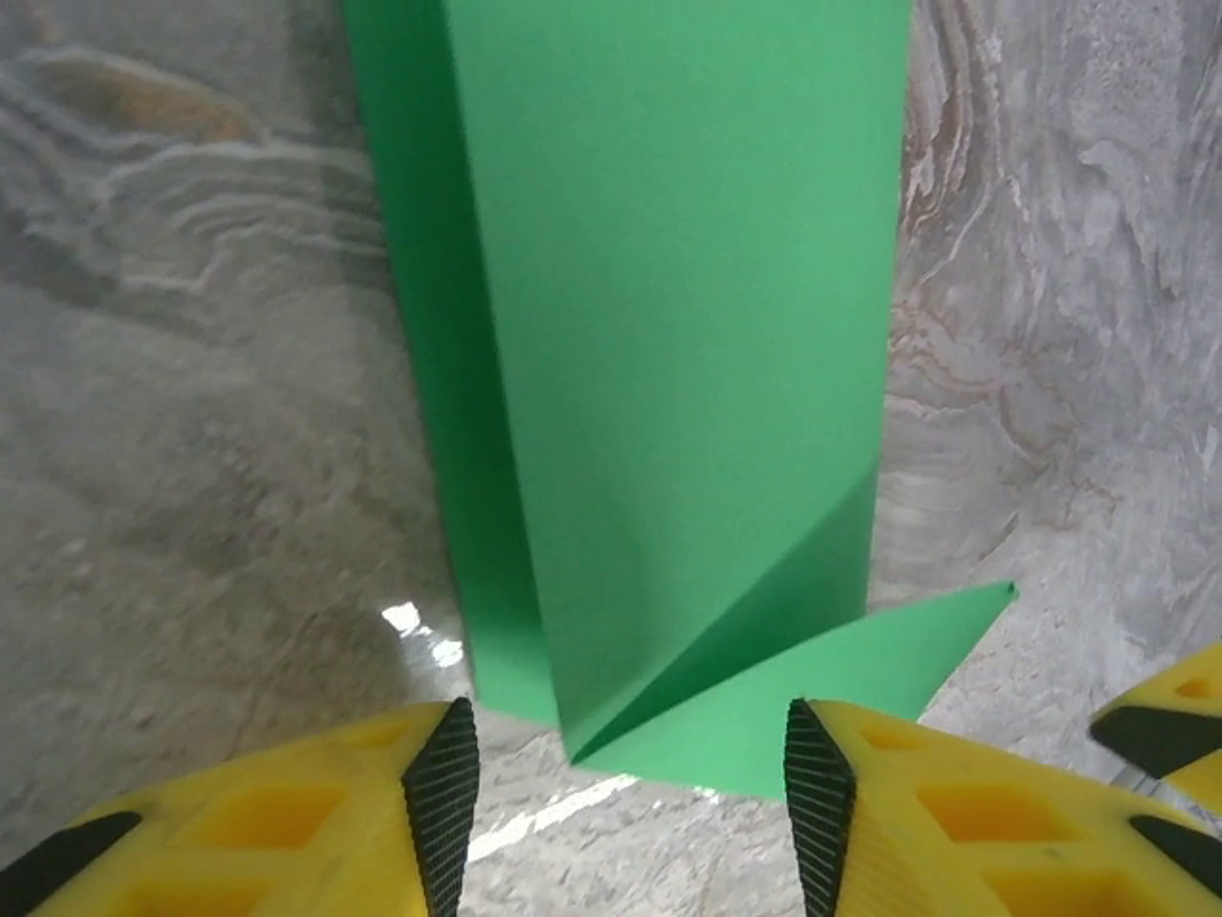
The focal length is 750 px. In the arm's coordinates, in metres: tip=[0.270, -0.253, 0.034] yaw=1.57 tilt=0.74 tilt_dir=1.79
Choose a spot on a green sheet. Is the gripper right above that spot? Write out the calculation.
Green sheet: at (642, 191)
Going straight down, the gripper lands at: (565, 693)
Offset right in the picture: about 0.015 m
Offset up in the picture: about 0.065 m
Picture right, in the arm's axes = (cos(yaw), sin(yaw)) = (cos(1.57), sin(1.57)) = (0.001, 1.000)
Picture up, in the arm's axes = (-sin(yaw), cos(yaw)) = (-1.000, 0.001)
Move = offset right * picture right + offset up * picture up = 0.015 * (0.001, 1.000) + 0.065 * (-1.000, 0.001) = (-0.065, 0.015) m
New position = tip + move = (0.270, -0.253) + (-0.065, 0.015) = (0.205, -0.238) m
Distance to move = sqrt((-0.065)^2 + 0.015^2) = 0.067 m
Lined up (within 0.02 m)? 0.067 >= 0.02, so no
